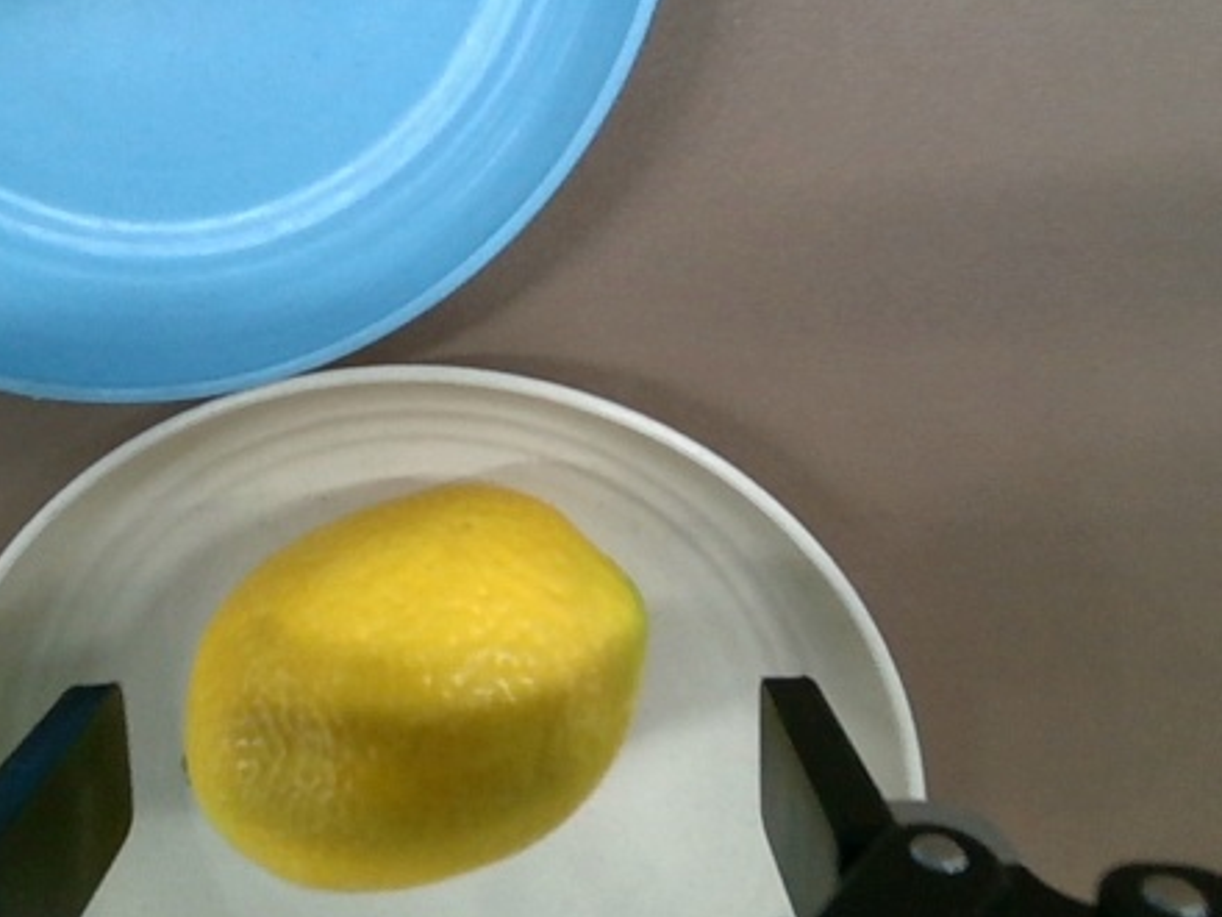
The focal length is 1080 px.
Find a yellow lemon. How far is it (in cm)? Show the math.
Position in the image: (412, 687)
Edges: (189, 776), (642, 606)
Apparent size = √((642 − 189)² + (776 − 606)²) = 484 px
Physical size ≈ 8.1 cm
Depth = focal length × physical size ÷ apparent size = 1080 × 8.1 ÷ 484 = 18.1 cm
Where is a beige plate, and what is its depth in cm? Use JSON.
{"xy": [737, 523], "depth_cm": 20.3}
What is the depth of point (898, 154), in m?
0.208
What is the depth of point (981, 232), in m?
0.210
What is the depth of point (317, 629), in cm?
17.1
